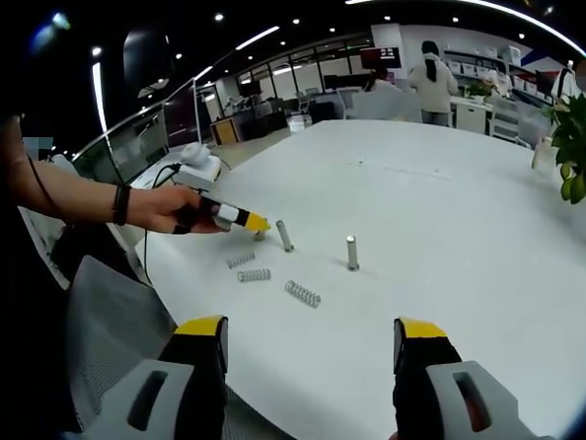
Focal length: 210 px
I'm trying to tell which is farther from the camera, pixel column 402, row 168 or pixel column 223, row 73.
pixel column 223, row 73

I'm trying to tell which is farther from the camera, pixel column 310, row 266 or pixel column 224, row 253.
pixel column 224, row 253

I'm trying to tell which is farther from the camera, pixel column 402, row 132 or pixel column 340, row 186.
pixel column 402, row 132

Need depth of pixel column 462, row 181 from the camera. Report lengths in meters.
0.381 m

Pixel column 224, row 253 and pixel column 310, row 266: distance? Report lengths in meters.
0.177 m

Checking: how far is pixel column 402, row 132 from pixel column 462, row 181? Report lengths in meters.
0.454 m

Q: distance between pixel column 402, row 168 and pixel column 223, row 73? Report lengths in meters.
6.582 m

